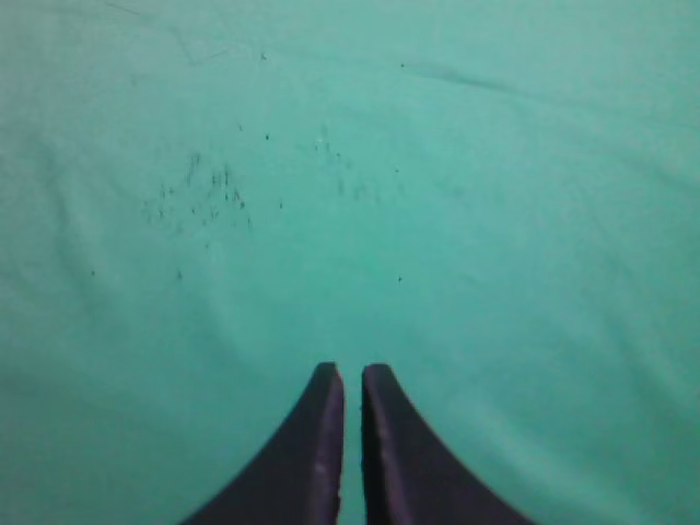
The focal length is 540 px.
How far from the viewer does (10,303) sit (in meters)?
0.291

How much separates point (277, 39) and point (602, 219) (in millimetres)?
220

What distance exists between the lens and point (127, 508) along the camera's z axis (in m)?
0.261

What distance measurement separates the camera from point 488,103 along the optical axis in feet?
1.052

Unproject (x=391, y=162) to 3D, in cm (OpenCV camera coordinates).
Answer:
(2.2, -4.7, 31.1)

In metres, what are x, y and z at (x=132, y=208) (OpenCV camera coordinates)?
(-0.124, -0.020, 0.306)

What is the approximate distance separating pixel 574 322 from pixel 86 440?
0.839 feet

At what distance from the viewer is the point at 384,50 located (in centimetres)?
33.2

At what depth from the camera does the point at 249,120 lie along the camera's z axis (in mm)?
321

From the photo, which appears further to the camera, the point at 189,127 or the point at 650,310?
the point at 189,127

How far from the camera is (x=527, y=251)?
11.60 inches

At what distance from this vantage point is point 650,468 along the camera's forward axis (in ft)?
0.862

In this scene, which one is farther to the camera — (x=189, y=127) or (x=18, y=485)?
(x=189, y=127)

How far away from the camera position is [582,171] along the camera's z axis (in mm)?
307

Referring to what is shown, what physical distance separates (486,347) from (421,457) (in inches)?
8.31

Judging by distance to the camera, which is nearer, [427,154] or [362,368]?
[362,368]

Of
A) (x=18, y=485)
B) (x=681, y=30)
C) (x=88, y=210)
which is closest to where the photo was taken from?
(x=18, y=485)

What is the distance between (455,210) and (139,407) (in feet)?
0.646

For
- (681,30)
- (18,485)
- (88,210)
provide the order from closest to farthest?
(18,485)
(88,210)
(681,30)

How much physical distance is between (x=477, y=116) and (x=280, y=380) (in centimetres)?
18.8

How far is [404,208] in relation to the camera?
11.94 inches

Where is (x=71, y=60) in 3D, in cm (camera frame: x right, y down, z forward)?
(-17.3, -11.3, 33.4)

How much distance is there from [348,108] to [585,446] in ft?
0.729
